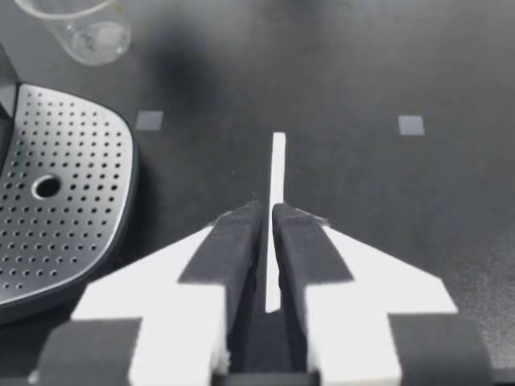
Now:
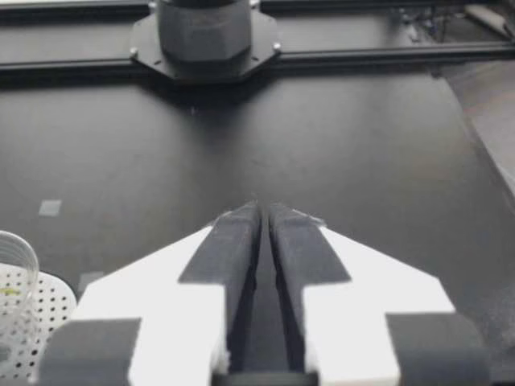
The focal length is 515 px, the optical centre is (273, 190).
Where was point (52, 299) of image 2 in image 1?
[106, 134]
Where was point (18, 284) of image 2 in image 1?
[71, 114]
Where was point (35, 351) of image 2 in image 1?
[87, 187]
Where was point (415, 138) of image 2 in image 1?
out of view
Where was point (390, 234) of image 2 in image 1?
[495, 101]
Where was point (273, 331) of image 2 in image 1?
[345, 196]
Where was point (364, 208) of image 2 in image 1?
[467, 68]
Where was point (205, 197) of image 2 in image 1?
[280, 38]
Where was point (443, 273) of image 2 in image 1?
out of view
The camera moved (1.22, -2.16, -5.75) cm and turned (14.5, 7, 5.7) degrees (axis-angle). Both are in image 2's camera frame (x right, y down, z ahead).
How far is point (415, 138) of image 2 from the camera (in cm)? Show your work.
In image 1: out of view, so can't triangulate
Depth ~ 61.3 cm
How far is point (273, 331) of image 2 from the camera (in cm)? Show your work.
In image 1: (345, 196)
Lens distortion: small
With the camera's turn undone = (345, 196) rotated by (-14.5, -7, -5.7) degrees = (290, 324)
Parallax in x = 290 - 273 = 17 px
Pixels from centre = 290 - 273 = 17 px
Depth = (focal length * move right - pixels from centre * move ahead) / parallax = (515 * 1.22 - 17 * (-5.75)) / 17 = (628.3 - (-97.75)) / 17 = 726.05 / 17 = 42.7 cm
